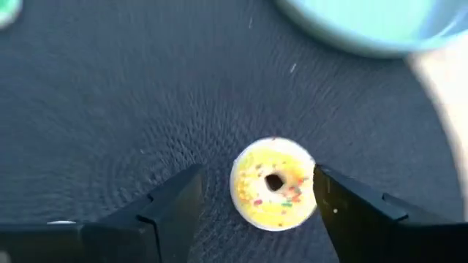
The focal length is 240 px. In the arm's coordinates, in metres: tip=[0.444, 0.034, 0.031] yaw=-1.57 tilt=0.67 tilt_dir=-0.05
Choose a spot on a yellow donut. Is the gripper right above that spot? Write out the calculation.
Yellow donut: pixel (273, 183)
Spot straight below the gripper: (256, 175)
Gap right in the image ≈ 0.009 m
Gap up in the image ≈ -0.004 m
Image right, in the arm's axes = (cos(yaw), sin(yaw)) = (cos(-1.57), sin(-1.57)) = (0.001, -1.000)
Image up, in the arm's axes = (-sin(yaw), cos(yaw)) = (1.000, 0.001)
Move = gap right · image right + gap up · image up = 0.009 · (0.001, -1.000) + (-0.004) · (1.000, 0.001) = (-0.004, -0.009) m
Target = tip + move = (0.444, 0.034) + (-0.004, -0.009) = (0.440, 0.025) m
Distance to move = √((-0.004)² + (-0.009)²) = 0.010 m
Lined up (within 0.02 m)? 0.010 < 0.02, so yes
